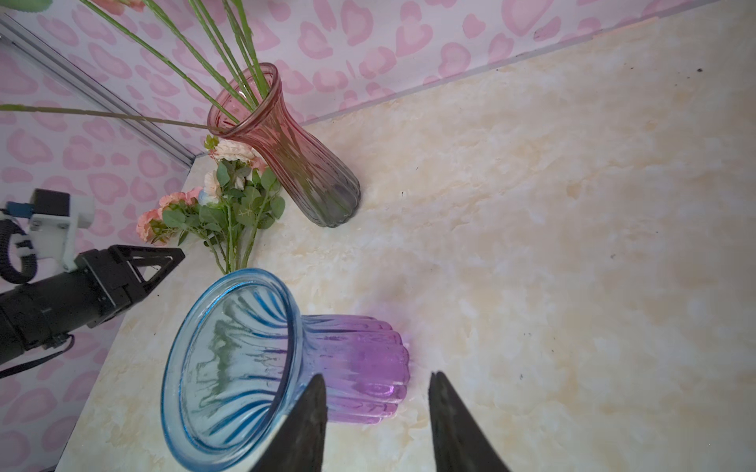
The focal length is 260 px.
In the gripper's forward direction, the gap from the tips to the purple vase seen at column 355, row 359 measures 9.4 centimeters.
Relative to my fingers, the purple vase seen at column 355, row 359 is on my left.
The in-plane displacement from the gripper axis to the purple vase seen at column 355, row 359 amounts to 1.5 centimeters left and 9.9 centimeters down.
